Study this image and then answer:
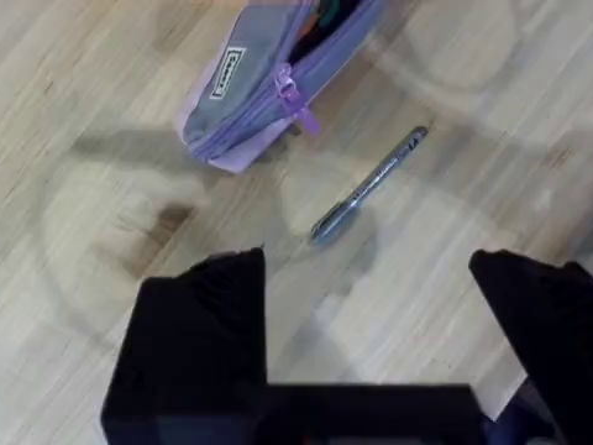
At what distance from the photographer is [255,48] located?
301mm

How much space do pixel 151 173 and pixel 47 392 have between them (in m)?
0.198

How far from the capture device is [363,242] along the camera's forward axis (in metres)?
0.411

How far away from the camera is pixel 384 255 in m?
0.417

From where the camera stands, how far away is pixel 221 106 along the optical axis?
30.4 centimetres

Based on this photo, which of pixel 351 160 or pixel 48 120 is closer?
pixel 48 120

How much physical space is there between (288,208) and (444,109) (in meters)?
0.171

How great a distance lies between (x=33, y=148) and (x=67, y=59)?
0.244ft

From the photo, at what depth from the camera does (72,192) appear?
0.349 m

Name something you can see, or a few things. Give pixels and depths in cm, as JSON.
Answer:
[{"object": "silvery pen", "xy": [371, 197], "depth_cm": 41.0}]

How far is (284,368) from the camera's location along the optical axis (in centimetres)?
40.1

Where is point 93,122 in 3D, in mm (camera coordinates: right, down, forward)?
(-162, -79, 349)

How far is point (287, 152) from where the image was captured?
15.31 inches

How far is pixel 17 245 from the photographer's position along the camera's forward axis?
0.342 metres

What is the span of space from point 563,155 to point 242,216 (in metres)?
0.319

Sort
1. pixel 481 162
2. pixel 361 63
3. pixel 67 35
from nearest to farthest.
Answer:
pixel 67 35, pixel 361 63, pixel 481 162

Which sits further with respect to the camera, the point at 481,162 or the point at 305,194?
the point at 481,162

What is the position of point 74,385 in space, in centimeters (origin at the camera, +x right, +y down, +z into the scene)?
(-18.3, 13.4, 35.8)
